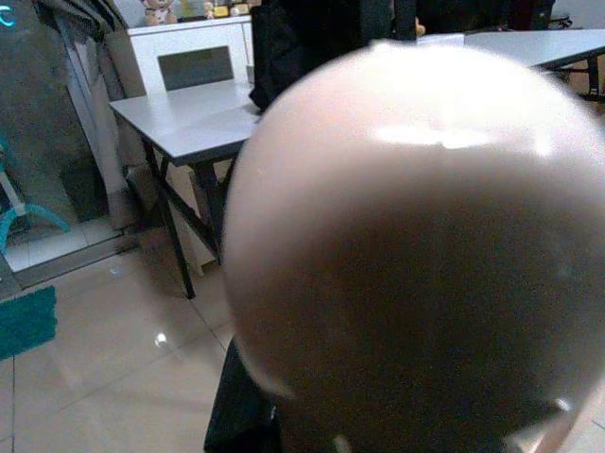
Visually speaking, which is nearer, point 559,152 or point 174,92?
point 559,152

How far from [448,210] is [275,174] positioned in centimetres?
3.2

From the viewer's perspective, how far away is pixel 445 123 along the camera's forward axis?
0.06 m

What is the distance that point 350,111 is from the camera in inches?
2.74

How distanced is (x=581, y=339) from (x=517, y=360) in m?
0.01

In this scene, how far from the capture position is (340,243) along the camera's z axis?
65 millimetres

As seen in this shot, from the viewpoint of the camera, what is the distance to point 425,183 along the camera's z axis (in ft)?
0.20

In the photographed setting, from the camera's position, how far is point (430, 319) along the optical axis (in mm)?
65

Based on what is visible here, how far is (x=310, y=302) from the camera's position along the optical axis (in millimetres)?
70

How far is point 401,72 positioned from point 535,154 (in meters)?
0.03

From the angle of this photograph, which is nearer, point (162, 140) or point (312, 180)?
point (312, 180)

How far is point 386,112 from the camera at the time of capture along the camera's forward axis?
67mm

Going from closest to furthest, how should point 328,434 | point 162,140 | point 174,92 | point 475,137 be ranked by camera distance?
point 475,137
point 328,434
point 162,140
point 174,92

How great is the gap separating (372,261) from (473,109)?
3.1 cm

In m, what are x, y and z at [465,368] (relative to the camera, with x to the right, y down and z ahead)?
(0.029, 0.026, 0.068)

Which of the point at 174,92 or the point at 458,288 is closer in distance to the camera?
the point at 458,288

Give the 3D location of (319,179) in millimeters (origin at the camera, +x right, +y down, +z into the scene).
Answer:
(2, -8, 67)

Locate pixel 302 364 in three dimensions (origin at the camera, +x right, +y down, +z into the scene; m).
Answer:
(-0.001, 0.028, 0.078)

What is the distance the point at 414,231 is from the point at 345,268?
0.01 metres

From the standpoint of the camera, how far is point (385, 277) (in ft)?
0.21

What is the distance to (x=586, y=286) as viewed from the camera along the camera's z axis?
0.07 meters

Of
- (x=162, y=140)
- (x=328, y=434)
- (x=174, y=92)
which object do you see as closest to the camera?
(x=328, y=434)

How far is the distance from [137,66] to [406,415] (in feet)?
4.04
